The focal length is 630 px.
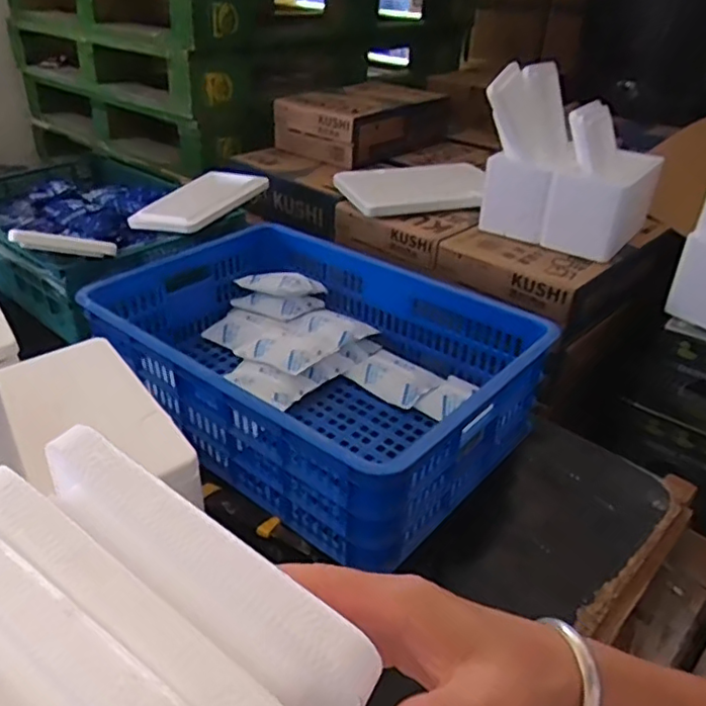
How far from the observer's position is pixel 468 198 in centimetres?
121.6

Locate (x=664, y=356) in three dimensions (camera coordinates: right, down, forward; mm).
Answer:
(499, 6, 1031)

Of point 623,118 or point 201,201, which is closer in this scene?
point 201,201

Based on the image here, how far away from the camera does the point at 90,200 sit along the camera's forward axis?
1402mm

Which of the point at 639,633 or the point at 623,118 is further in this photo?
the point at 623,118

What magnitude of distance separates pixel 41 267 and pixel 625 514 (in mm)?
989

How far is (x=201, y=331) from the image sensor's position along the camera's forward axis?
45.52 inches

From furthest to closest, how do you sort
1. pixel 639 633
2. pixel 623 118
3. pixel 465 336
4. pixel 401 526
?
pixel 623 118
pixel 465 336
pixel 639 633
pixel 401 526

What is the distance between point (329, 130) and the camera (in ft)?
4.762

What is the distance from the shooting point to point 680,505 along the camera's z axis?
2.808 feet

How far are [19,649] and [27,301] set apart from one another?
1.110m

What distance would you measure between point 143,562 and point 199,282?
2.964 feet

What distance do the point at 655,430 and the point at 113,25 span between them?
5.130 feet

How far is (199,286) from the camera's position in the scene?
1.109 meters

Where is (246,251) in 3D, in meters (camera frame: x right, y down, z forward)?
(-0.195, -0.185, 1.143)

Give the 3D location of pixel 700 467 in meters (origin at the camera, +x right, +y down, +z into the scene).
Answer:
(0.576, 0.191, 1.063)

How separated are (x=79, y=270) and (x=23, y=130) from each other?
4.381 ft

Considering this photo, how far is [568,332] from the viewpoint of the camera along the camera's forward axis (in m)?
1.063

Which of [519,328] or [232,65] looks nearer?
[519,328]

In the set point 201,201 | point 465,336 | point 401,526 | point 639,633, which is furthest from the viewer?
point 201,201

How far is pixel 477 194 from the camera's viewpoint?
121.5 centimetres

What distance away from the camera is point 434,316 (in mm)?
1011

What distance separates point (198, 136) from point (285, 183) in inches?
12.82
